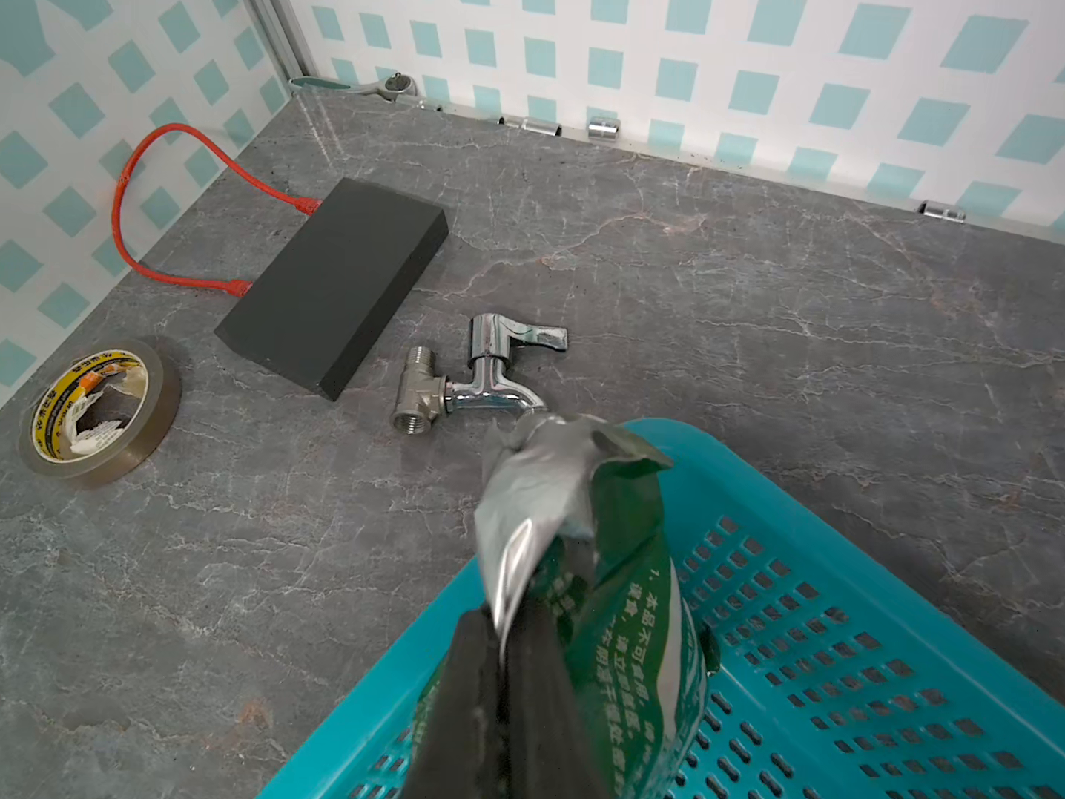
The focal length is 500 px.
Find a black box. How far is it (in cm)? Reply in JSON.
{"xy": [338, 280], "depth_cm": 36.3}
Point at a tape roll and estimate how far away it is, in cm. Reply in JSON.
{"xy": [101, 410], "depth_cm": 35.1}
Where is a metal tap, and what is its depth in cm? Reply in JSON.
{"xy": [491, 396], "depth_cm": 31.4}
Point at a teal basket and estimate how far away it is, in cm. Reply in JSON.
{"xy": [879, 629], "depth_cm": 16.1}
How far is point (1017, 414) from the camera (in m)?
0.29
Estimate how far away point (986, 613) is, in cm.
24.4
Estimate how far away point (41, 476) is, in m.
0.34
